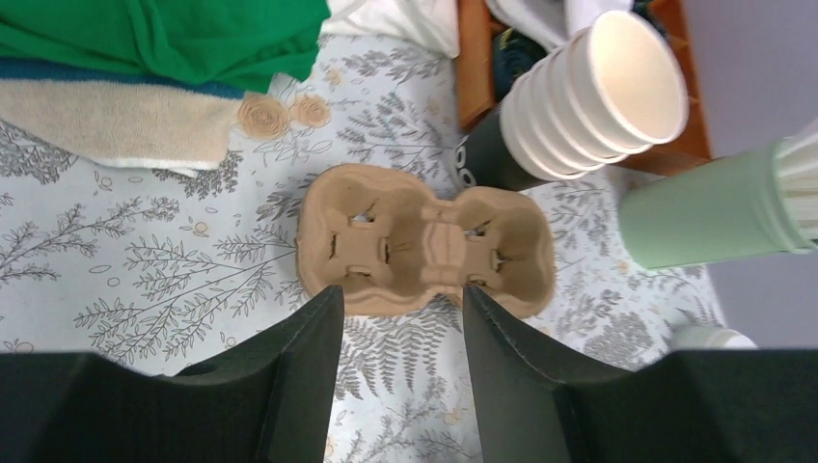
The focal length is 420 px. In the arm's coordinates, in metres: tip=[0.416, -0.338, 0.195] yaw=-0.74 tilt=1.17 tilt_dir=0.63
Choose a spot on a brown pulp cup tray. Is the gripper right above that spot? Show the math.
Brown pulp cup tray: at (401, 245)
Going straight down, the gripper lands at: (298, 315)
Gap right in the picture ≈ 0.070 m
Gap up in the picture ≈ 0.055 m
Picture right, in the arm's axes = (cos(yaw), sin(yaw)) = (cos(-0.74), sin(-0.74)) = (0.738, -0.674)
Picture up, in the arm's axes = (-sin(yaw), cos(yaw)) = (0.674, 0.738)
Move = gap right · picture right + gap up · picture up = 0.070 · (0.738, -0.674) + 0.055 · (0.674, 0.738) = (0.089, -0.007) m
Target = tip + move = (0.416, -0.338) + (0.089, -0.007) = (0.505, -0.345) m
Distance to move = √(0.089² + (-0.007)²) = 0.089 m
Lined up (within 0.02 m)? 0.089 ≥ 0.02, so no
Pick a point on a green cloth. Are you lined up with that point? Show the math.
Green cloth: at (231, 42)
Going straight down, the gripper lands at: (298, 315)
Gap right in the picture ≈ -0.069 m
Gap up in the picture ≈ 0.155 m
Picture right, in the arm's axes = (cos(yaw), sin(yaw)) = (cos(-0.74), sin(-0.74)) = (0.738, -0.674)
Picture up, in the arm's axes = (-sin(yaw), cos(yaw)) = (0.674, 0.738)
Move = gap right · picture right + gap up · picture up = -0.069 · (0.738, -0.674) + 0.155 · (0.674, 0.738) = (0.054, 0.161) m
Target = tip + move = (0.416, -0.338) + (0.054, 0.161) = (0.470, -0.177) m
Distance to move = √(0.054² + 0.161²) = 0.170 m
Lined up (within 0.02 m)? 0.170 ≥ 0.02, so no
